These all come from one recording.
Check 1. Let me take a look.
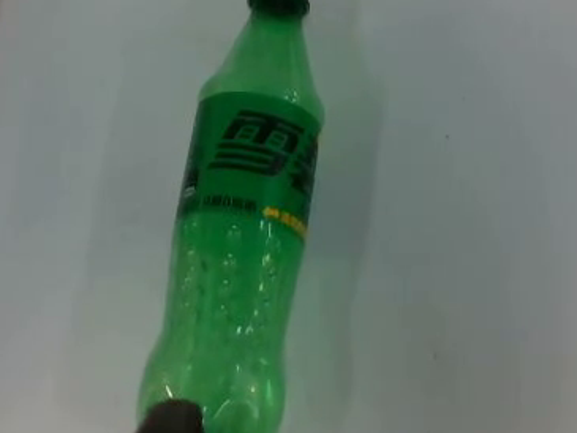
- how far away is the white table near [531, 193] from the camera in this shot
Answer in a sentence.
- Relative to the camera, the white table near [531, 193] sits at a depth of 0.48 m.
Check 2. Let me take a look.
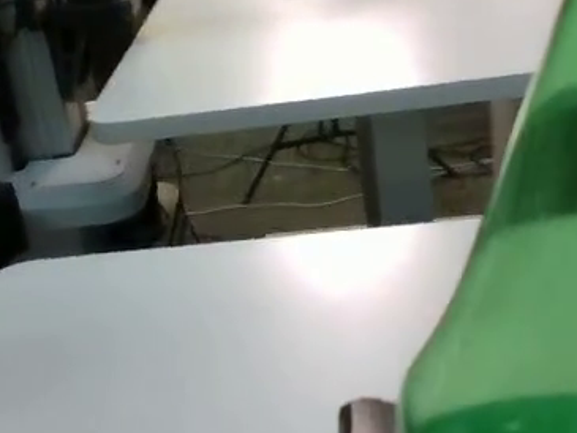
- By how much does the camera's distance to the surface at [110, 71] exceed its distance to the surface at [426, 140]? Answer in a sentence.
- The front-to-back separation from the surface at [426, 140] back to the surface at [110, 71] is 0.42 m.
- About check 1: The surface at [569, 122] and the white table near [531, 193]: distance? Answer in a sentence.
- The straight-line distance between the surface at [569, 122] and the white table near [531, 193] is 0.04 m.
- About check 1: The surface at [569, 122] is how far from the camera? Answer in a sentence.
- From where the picture was taken, the surface at [569, 122] is about 0.49 m away.
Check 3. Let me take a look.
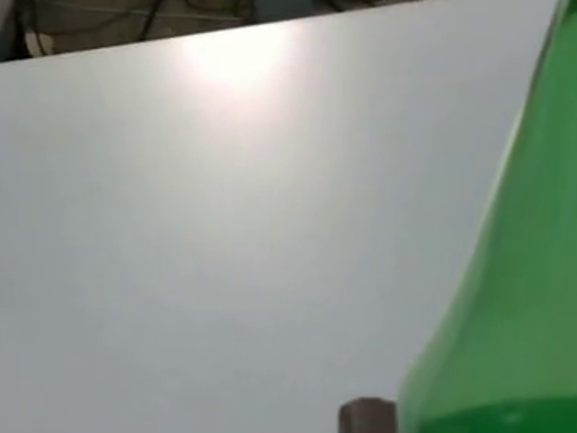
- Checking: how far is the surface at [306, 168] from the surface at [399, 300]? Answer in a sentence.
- The surface at [306, 168] and the surface at [399, 300] sit about 0.11 m from each other.
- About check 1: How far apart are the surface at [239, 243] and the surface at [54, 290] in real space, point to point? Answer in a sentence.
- As the crow flies, the surface at [239, 243] to the surface at [54, 290] is 0.11 m.
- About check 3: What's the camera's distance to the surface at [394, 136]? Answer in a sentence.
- Along the camera's viewing axis, the surface at [394, 136] is 0.46 m out.
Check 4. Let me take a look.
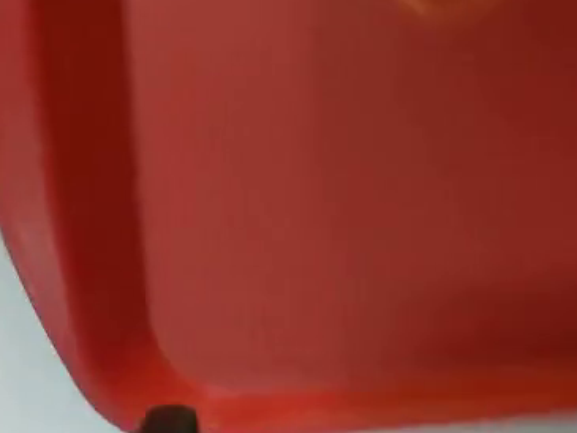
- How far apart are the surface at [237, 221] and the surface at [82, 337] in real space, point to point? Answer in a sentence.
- The distance separating the surface at [237, 221] and the surface at [82, 337] is roughly 0.04 m.
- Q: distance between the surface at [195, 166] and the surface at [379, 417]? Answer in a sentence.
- The actual distance between the surface at [195, 166] and the surface at [379, 417] is close to 0.07 m.
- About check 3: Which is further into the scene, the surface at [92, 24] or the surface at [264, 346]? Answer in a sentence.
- Of the two, the surface at [92, 24] and the surface at [264, 346], the farther is the surface at [92, 24].
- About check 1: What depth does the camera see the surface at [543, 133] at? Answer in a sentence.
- The surface at [543, 133] has a depth from the camera of 0.49 m.
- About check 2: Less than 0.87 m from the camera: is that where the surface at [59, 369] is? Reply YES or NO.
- YES
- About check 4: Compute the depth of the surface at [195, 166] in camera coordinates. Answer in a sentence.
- In camera coordinates, the surface at [195, 166] has a depth of 0.22 m.
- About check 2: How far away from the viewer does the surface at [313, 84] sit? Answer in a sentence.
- The surface at [313, 84] has a depth from the camera of 1.02 m.
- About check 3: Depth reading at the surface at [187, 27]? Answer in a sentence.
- The scene depth at the surface at [187, 27] is 2.46 m.
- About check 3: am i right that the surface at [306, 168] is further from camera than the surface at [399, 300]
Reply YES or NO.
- YES
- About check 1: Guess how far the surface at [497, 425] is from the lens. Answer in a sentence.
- The distance between the lens and the surface at [497, 425] is 0.44 m.
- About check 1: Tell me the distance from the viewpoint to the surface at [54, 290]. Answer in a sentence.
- In camera coordinates, the surface at [54, 290] has a depth of 0.47 m.
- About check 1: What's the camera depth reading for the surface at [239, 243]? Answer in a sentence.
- The distance from the camera to the surface at [239, 243] is 0.41 m.
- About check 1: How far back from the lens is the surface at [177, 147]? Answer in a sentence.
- Along the camera's viewing axis, the surface at [177, 147] is 0.49 m out.
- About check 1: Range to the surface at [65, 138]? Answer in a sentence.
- The photo places the surface at [65, 138] at a depth of 0.50 m.
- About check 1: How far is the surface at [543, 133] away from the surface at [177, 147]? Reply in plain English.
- Straight-line distance, the surface at [543, 133] to the surface at [177, 147]: 0.18 m.
